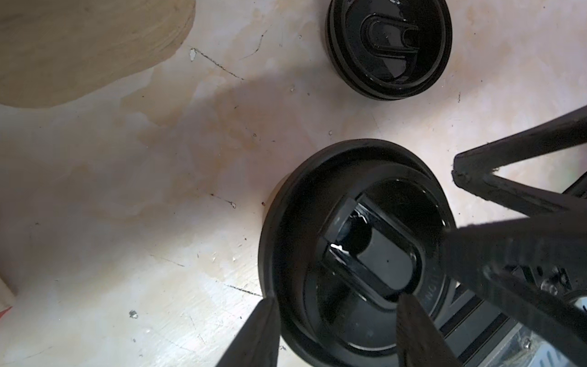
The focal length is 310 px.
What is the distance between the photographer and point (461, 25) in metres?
0.244

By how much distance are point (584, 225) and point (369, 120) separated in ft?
0.545

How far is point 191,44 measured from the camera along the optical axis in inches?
7.58

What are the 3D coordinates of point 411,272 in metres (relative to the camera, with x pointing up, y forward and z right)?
(-0.032, 0.119, 0.047)

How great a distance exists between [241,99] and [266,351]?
0.491 feet

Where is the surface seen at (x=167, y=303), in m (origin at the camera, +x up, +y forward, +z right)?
(-0.064, 0.200, -0.071)

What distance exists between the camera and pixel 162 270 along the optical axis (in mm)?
198

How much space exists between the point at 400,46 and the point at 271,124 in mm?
108

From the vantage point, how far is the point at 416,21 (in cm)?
20.8

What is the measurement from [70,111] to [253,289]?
5.60 inches

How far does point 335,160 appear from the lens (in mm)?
124

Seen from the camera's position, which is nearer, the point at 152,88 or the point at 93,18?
the point at 93,18

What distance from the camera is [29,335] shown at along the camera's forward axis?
0.185 m

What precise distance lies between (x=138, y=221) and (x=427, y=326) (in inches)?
6.58

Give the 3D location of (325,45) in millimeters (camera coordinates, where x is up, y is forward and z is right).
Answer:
(95, 214, 24)

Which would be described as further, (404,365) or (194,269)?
(194,269)

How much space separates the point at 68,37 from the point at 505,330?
34.9 centimetres

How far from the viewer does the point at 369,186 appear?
0.111 metres

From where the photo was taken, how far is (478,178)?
130 mm

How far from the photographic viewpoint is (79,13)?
0.090m
